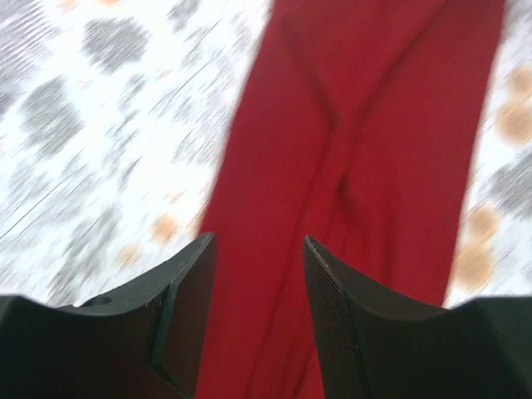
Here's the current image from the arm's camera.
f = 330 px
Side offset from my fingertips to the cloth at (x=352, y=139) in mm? 84 mm right
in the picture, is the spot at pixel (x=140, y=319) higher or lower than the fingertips lower
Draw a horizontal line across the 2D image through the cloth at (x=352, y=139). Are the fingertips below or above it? below
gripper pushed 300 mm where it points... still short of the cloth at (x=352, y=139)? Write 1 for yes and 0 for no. 0
